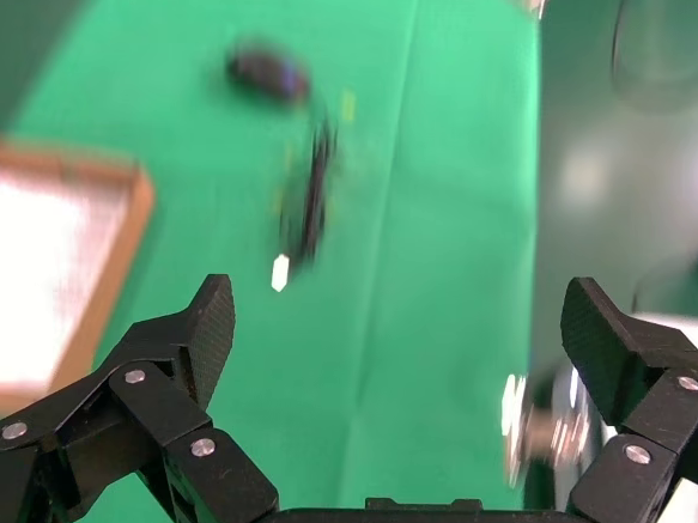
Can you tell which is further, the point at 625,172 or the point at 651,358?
the point at 625,172

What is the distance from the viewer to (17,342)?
1.553 feet

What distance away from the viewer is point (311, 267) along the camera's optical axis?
514 millimetres

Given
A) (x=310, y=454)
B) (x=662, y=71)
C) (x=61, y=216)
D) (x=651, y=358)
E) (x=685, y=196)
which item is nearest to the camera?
(x=651, y=358)

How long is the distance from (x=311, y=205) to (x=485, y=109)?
9.68 inches

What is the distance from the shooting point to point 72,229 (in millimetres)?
528

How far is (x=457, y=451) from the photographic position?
0.436m

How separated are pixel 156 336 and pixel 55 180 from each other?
51.3 cm

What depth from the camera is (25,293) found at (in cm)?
49.6

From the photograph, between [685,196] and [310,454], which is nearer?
[310,454]

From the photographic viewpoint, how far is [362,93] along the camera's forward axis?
622 mm

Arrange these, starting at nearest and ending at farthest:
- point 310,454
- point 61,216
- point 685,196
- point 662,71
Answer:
point 310,454 → point 61,216 → point 685,196 → point 662,71

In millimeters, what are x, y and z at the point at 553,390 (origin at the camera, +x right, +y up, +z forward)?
(184, -116, 460)

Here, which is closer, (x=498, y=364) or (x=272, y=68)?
(x=498, y=364)

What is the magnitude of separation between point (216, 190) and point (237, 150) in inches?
2.28

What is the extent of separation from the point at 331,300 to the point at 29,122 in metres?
0.403

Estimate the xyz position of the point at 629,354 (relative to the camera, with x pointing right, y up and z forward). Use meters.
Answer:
(0.064, -0.021, 0.116)

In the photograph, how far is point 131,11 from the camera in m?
0.683

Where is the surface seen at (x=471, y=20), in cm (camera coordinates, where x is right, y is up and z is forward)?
(16.4, 32.3, 68.9)

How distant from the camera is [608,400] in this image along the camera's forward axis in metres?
0.125

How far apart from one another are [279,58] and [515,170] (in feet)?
0.989

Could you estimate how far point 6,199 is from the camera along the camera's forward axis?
1.782ft

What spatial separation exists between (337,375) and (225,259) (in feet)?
0.525
